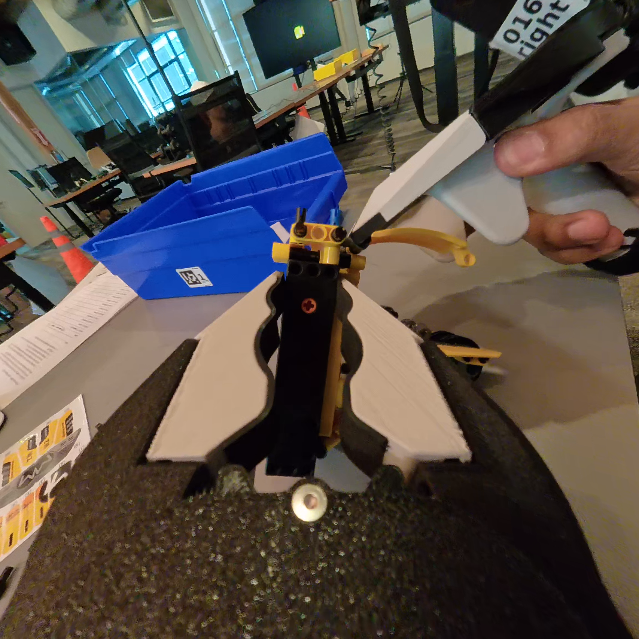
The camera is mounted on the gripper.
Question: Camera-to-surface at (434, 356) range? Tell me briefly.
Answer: Close to 0.090 m.

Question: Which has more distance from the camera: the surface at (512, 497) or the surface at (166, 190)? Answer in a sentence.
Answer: That would be the surface at (166, 190).

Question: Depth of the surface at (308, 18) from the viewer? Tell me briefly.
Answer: Approximately 4.491 m.

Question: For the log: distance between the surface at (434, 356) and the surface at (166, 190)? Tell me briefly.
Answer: Estimated: 0.534 m.

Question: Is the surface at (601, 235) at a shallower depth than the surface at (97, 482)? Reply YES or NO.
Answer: NO.

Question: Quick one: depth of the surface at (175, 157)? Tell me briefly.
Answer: About 2.106 m from the camera.

